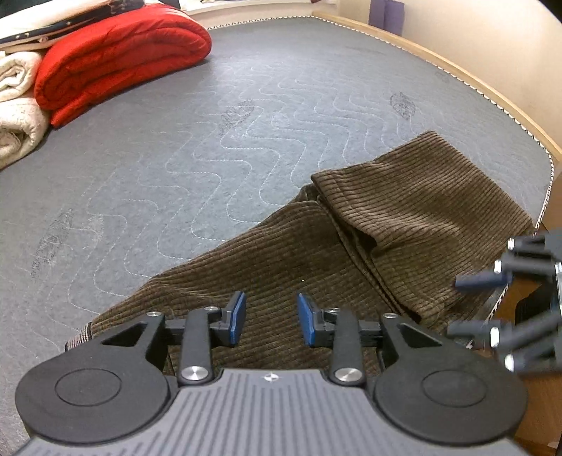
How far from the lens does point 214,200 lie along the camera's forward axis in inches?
13.99

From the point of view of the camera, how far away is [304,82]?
57.2 cm

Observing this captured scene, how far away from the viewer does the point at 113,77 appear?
55.7cm

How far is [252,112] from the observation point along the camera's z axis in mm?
488

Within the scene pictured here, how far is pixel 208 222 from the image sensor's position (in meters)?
0.334

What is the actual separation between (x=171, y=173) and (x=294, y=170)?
0.641 feet

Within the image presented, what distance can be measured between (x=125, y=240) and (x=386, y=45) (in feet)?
3.991

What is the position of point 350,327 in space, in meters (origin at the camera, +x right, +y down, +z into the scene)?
(0.027, 0.034, 0.088)

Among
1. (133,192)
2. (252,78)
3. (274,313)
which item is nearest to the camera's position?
(274,313)

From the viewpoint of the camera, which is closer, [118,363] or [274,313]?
[118,363]

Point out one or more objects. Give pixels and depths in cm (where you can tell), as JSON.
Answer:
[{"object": "brown corduroy pants", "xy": [351, 253]}, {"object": "folded red quilt", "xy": [116, 52], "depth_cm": 48.7}, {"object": "grey quilted mattress", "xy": [210, 140], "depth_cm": 43.8}]

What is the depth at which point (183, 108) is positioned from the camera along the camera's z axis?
0.513m

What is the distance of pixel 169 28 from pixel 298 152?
567 millimetres

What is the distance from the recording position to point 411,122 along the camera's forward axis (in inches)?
18.85

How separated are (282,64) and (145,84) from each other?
417 mm

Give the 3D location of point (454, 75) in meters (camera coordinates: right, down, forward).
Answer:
(0.705, -0.620, 0.699)

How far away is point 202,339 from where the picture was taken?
0.078 meters

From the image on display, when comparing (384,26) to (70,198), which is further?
(384,26)
